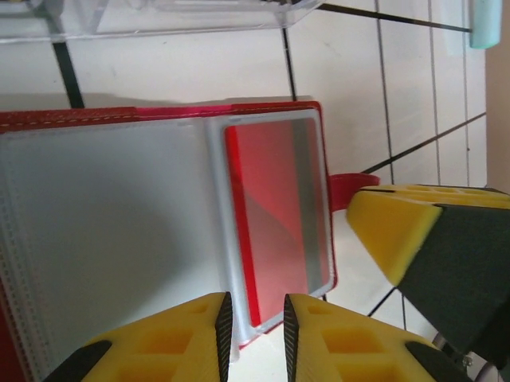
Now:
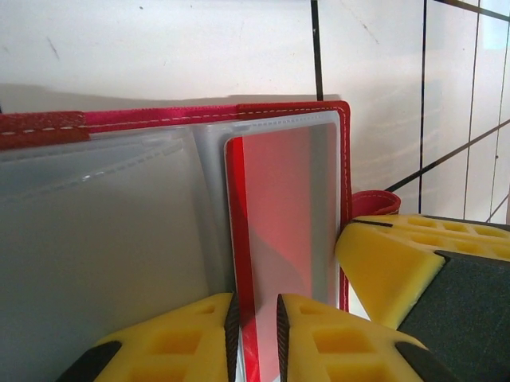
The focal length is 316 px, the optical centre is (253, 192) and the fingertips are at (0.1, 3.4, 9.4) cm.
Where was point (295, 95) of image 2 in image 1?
[275, 96]
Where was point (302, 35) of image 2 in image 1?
[276, 54]
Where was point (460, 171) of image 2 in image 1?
[430, 160]
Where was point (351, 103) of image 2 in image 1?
[321, 103]
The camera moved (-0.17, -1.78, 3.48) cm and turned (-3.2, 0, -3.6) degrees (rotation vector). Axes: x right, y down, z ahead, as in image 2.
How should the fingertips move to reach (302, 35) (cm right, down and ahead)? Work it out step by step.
Same point in image 1: (276, 54)
Lens distortion: small
Without the rotation = (276, 54) rotated by (3.2, 0, 3.6) degrees = (286, 34)
Shift in x = 286 − 302 = -16 px
Pixels from centre = 286 − 253 = 33 px
Depth = (focal length × move right − pixels from centre × move ahead) / shift = (316 × (-0.17) − 33 × 3.48) / (-16) = (-53.72 − 114.84) / (-16) = -168.56 / (-16) = 10.5 cm
Right of the camera = (x − centre x) × depth / focal length = (302 − 253) × 10.5 / 316 = 1.6 cm
Down from the camera = (y − centre y) × depth / focal length = (35 − 192) × 10.5 / 316 = -5.2 cm
Offset = (right, down, depth) − fingertips = (1.6, -5.2, 10.5) − (0.1, 3.4, 9.4) = (1.5, -8.6, 1.1) cm
Between the fingers? no
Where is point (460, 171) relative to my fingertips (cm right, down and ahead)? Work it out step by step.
Same point in image 1: (430, 160)
Lens distortion: small
Without the rotation = (430, 160) rotated by (3.2, 0, 3.6) degrees = (433, 153)
Shift in x = 433 − 460 = -27 px
Pixels from centre = 433 − 253 = 180 px
Depth = (focal length × move right − pixels from centre × move ahead) / shift = (316 × (-0.17) − 180 × 3.48) / (-27) = (-53.72 − 626.4) / (-27) = -680.12 / (-27) = 25.2 cm
Right of the camera ≈ 16.7 cm
Down from the camera ≈ -1.7 cm
Offset = (right, down, depth) − fingertips = (16.7, -1.7, 25.2) − (0.1, 3.4, 9.4) = (16.6, -5.1, 15.8) cm
Between the fingers? no
